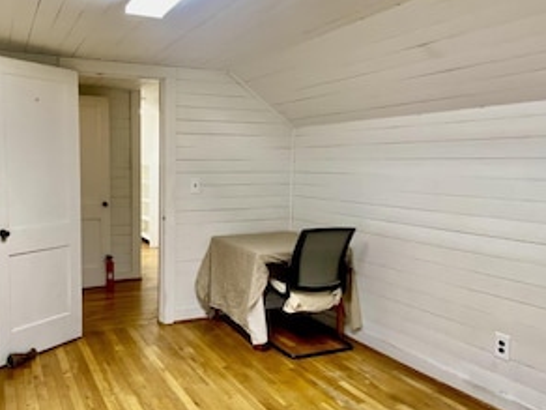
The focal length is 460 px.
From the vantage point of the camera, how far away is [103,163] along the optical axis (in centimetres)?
484

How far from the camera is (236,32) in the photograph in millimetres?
2712

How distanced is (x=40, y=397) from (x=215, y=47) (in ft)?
8.02

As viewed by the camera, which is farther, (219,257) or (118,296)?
(118,296)

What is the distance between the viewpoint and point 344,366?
10.6 feet

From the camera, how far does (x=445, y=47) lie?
243cm

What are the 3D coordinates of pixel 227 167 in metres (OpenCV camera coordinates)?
(-0.43, -0.31, 3.88)

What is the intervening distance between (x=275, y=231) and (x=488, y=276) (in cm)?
181

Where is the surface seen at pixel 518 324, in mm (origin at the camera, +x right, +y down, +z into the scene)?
(1249, 637, 2710)

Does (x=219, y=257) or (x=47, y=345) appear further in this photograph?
(x=219, y=257)

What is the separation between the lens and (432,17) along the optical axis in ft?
7.36

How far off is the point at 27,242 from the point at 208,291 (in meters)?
1.53

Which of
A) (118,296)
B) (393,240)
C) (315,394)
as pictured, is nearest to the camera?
(315,394)

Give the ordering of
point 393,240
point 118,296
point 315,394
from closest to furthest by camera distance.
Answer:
point 315,394 → point 393,240 → point 118,296

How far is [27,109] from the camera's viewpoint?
2804mm

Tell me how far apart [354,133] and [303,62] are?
74cm

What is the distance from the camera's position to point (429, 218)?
3145 millimetres

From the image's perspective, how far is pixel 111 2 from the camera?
2124 mm

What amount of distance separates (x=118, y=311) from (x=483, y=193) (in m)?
3.03

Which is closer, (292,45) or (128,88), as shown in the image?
(292,45)

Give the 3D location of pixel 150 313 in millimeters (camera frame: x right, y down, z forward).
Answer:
(-1146, 989, 4021)

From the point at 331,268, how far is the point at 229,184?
1155mm

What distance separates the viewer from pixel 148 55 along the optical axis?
319 centimetres
